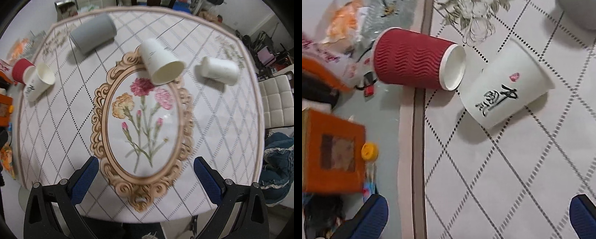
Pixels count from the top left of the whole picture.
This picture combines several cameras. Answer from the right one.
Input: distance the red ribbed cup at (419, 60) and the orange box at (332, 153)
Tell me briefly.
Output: Approximately 17.9 cm.
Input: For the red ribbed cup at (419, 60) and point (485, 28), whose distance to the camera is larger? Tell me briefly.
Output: Point (485, 28), I'd say.
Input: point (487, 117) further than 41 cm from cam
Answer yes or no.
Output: no
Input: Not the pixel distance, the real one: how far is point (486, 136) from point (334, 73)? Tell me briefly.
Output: Straight line: 28.3 cm.
